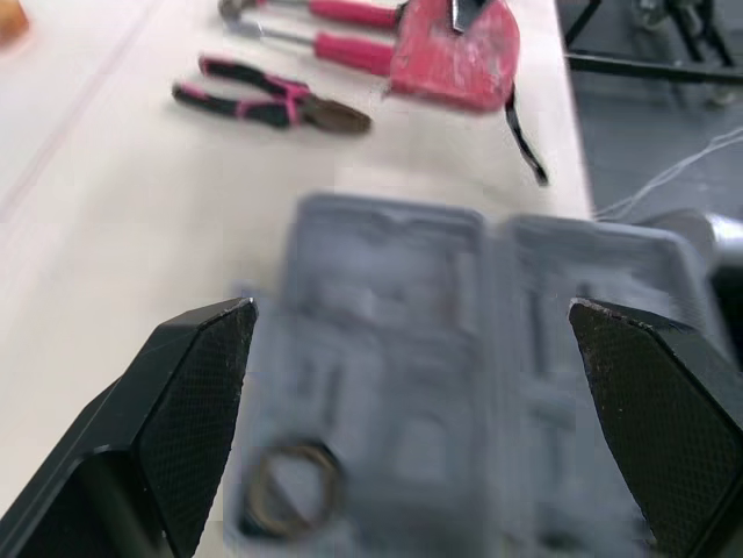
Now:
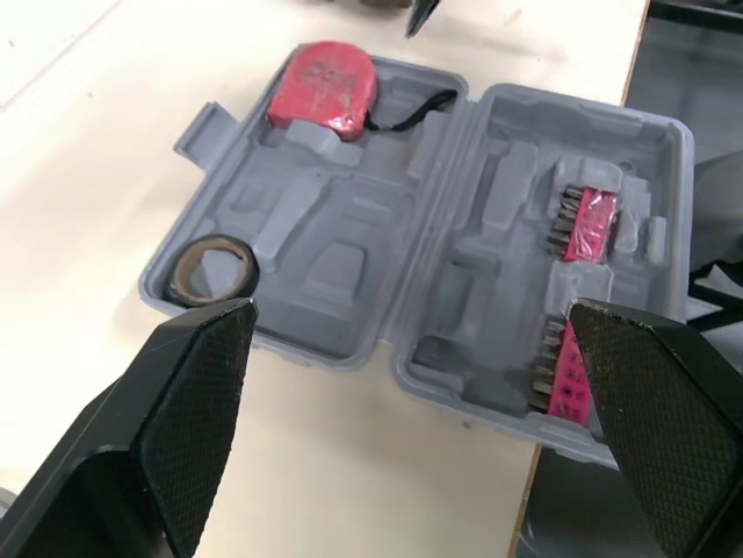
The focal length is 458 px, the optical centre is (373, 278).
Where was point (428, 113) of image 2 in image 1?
[457, 256]
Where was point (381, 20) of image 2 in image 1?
[364, 146]
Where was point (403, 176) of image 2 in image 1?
[453, 326]
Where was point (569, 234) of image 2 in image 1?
hidden
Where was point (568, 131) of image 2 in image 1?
[583, 253]
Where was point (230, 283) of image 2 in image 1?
[320, 494]
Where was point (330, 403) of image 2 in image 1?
out of view
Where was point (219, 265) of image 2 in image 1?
[298, 477]
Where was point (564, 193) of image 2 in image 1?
hidden
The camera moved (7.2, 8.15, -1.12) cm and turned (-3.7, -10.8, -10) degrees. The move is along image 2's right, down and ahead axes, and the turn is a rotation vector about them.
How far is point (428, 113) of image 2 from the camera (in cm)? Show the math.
Same point in image 1: (457, 256)
Lens distortion: small
Corrected for the turn = (457, 256) rotated by (3.7, 10.8, 10) degrees = (556, 248)
Shift in y = 248 - 113 = 135 px
Pixels from centre = 248 - 278 = -30 px
Depth = (focal length * move down - pixels from centre * move ahead) / shift = (458 * 8.15 - (-30) * (-1.12)) / 135 = (3732.7 - 33.6) / 135 = 3699.1 / 135 = 27.4 cm
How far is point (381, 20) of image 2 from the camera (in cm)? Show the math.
Same point in image 1: (364, 146)
Lens distortion: small
Corrected for the turn = (364, 146) rotated by (3.7, 10.8, 10) degrees = (478, 119)
Shift in y = 119 - 20 = 99 px
Pixels from centre = 119 - 278 = -159 px
Depth = (focal length * move down - pixels from centre * move ahead) / shift = (458 * 8.15 - (-159) * (-1.12)) / 99 = (3732.7 - 178.08) / 99 = 3554.62 / 99 = 35.9 cm
